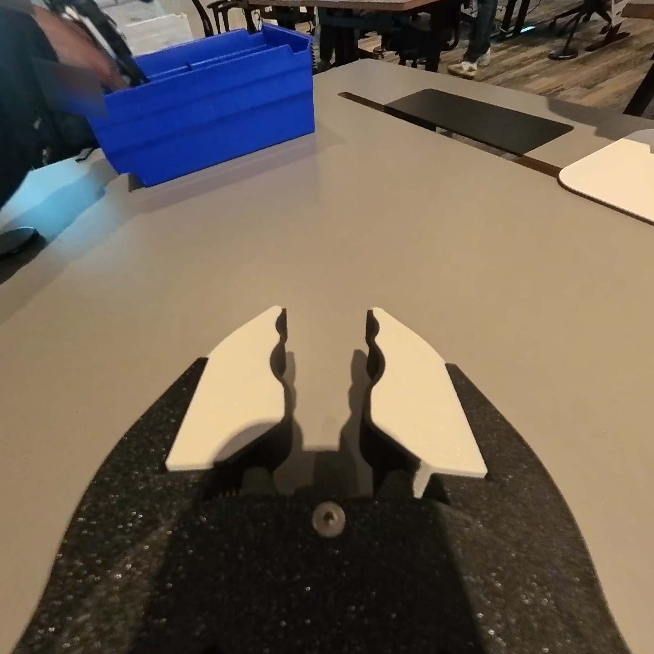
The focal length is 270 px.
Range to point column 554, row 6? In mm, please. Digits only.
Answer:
3578
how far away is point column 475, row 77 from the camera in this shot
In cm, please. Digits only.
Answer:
267.9
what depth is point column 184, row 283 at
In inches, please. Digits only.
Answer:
10.2
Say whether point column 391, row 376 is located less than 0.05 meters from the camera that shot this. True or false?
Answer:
False
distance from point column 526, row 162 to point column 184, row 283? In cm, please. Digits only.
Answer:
39.2
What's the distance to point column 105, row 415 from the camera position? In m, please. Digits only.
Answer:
0.191
